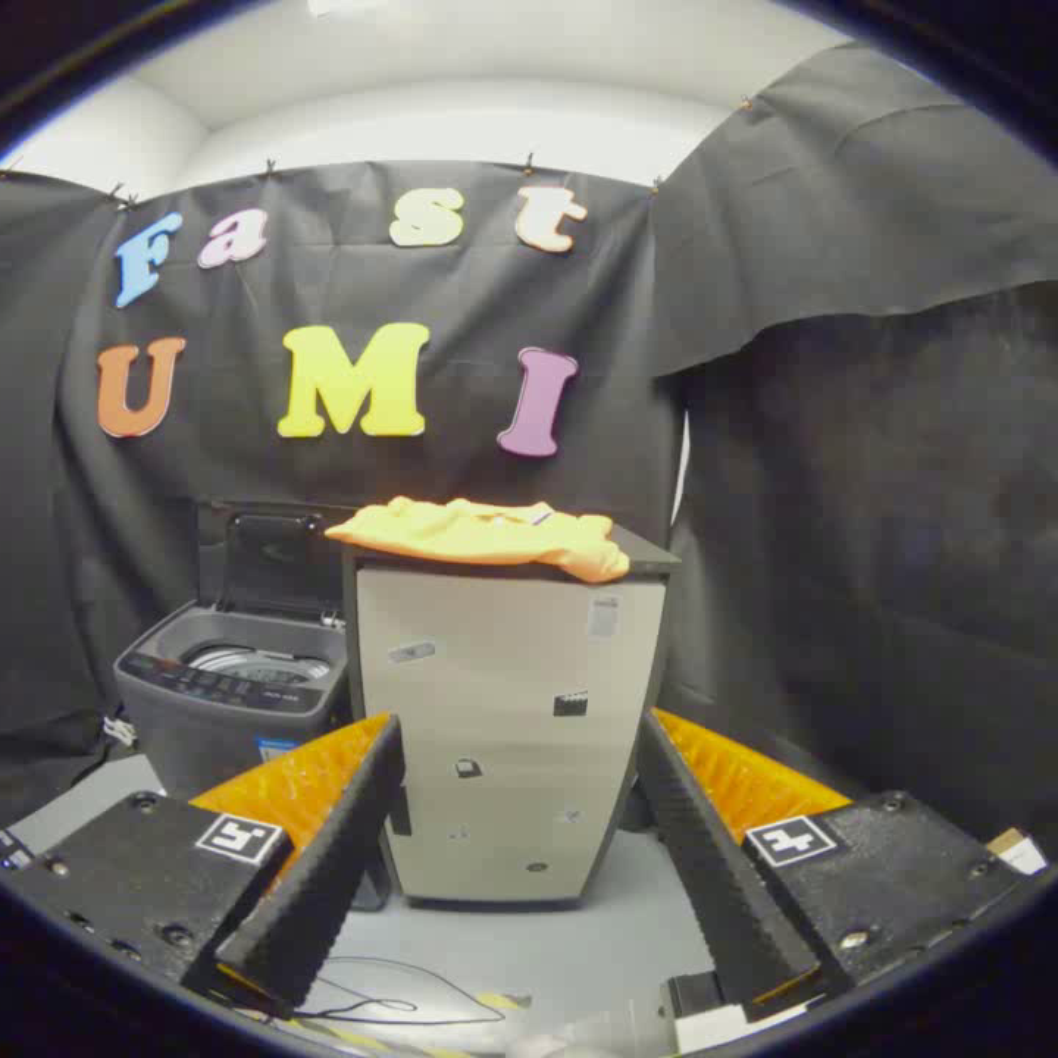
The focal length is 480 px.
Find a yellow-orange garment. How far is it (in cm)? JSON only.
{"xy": [475, 534], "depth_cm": 56.5}
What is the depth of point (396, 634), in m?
0.525
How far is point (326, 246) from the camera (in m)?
0.935
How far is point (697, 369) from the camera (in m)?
1.025
